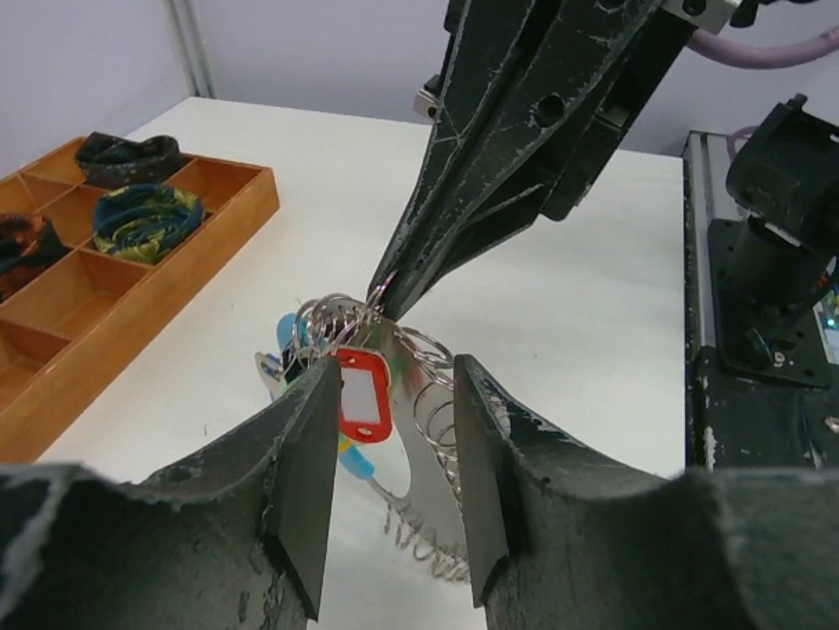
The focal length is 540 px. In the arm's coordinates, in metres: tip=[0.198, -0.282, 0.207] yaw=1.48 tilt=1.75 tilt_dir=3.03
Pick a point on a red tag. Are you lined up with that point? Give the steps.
Red tag: at (365, 415)
Spot straight below the gripper: (428, 625)
Gap right in the image ≈ -0.015 m
Gap up in the image ≈ 0.020 m
Image right, in the arm's axes = (cos(yaw), sin(yaw)) = (cos(1.48), sin(1.48)) = (0.091, 0.996)
Image up, in the arm's axes = (-sin(yaw), cos(yaw)) = (-0.996, 0.091)
Move = gap right * image right + gap up * image up = -0.015 * (0.091, 0.996) + 0.020 * (-0.996, 0.091) = (-0.021, -0.013) m
New position = tip + move = (0.198, -0.282) + (-0.021, -0.013) = (0.177, -0.295) m
Length of the move = sqrt((-0.021)^2 + (-0.013)^2) = 0.025 m
Lined up (within 0.02 m)? 0.025 >= 0.02, so no
